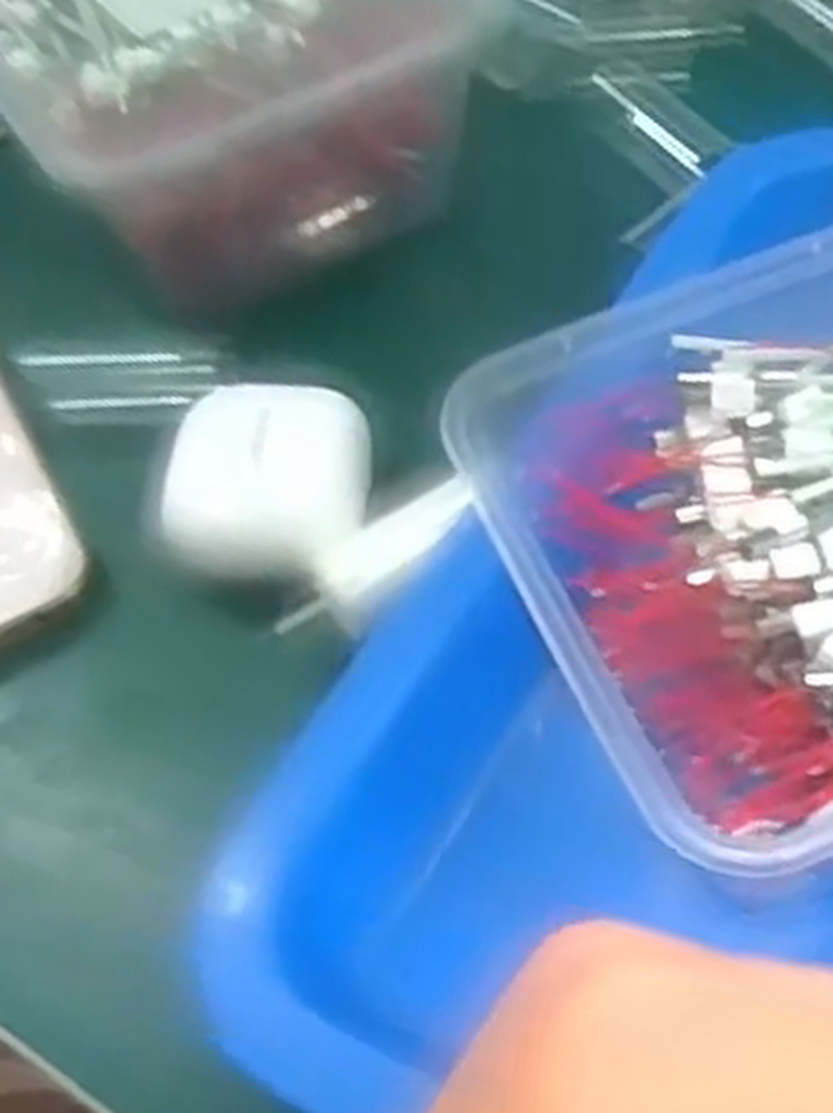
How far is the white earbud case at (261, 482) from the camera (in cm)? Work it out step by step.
Endpoints: (157, 482), (370, 482)
Real size ≈ 4.9 cm
Apparent size = 370 − 157 = 213 px
Focal length ≈ 1460 px
Distance from the camera = focal length × real size ÷ apparent size = 1460 × 4.9 ÷ 213 = 33.6 cm
